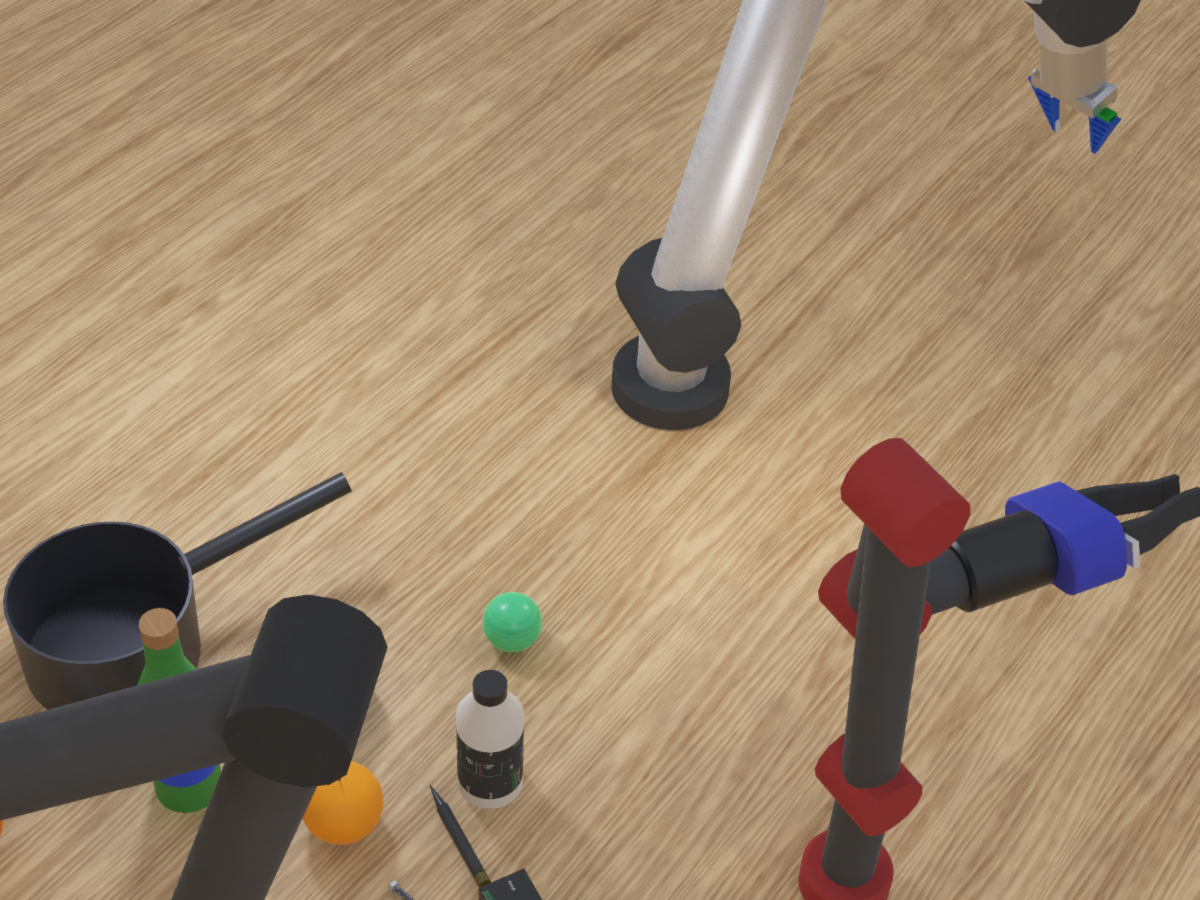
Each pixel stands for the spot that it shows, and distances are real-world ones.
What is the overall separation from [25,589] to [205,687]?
0.764 meters

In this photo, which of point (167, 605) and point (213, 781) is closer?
point (213, 781)

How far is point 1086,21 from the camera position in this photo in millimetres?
1899

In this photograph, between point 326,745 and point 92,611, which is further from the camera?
point 92,611

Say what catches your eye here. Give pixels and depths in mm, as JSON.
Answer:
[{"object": "pot", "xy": [109, 593], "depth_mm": 1903}, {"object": "ball", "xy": [512, 622], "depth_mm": 1838}]

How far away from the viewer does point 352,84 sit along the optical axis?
2.509 meters

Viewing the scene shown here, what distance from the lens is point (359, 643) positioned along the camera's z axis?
113.0 centimetres

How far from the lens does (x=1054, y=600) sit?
1951 mm

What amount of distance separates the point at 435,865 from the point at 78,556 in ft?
1.530

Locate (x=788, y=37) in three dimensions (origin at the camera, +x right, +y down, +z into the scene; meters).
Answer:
(0.174, -0.381, 1.803)

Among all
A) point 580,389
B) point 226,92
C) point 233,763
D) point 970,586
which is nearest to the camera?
point 233,763

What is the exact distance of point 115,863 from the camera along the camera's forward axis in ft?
5.574

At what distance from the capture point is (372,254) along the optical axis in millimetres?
2278

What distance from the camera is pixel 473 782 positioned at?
1.730 m

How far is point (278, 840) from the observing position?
121.9 centimetres

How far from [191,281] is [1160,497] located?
1.145 m

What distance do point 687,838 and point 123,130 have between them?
47.66 inches

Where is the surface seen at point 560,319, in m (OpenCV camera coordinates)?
(-0.045, -0.148, 2.212)
